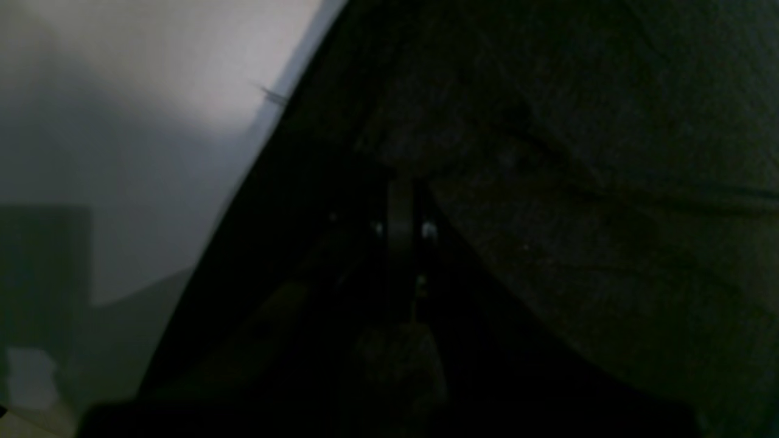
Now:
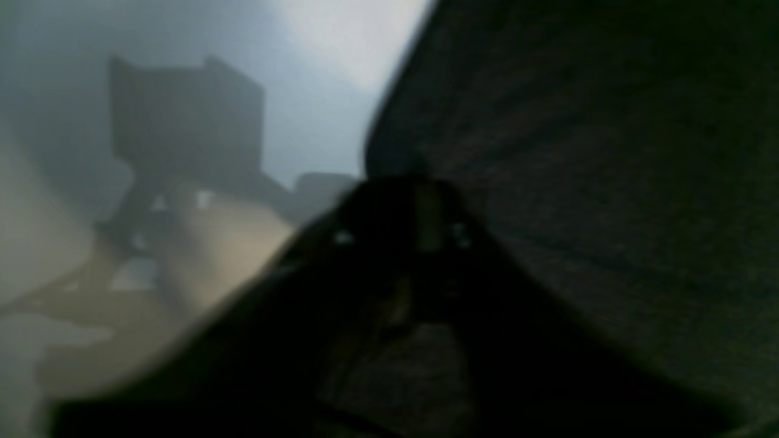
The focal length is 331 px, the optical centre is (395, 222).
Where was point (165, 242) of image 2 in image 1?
out of view
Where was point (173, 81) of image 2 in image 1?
out of view
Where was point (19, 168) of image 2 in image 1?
out of view
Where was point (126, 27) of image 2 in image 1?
out of view
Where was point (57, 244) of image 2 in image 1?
out of view
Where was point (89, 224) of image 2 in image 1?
out of view
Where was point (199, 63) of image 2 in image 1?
out of view
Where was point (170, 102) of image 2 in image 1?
out of view
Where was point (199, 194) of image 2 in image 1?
out of view
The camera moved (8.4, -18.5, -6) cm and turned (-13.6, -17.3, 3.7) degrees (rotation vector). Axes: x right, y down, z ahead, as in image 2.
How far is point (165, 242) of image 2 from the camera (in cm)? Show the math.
Match in image 1: out of view, so can't triangulate
Depth by eye ≈ 12.6 cm
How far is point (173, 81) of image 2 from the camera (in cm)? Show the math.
Match in image 1: out of view, so can't triangulate
Depth by eye ≈ 11.0 cm
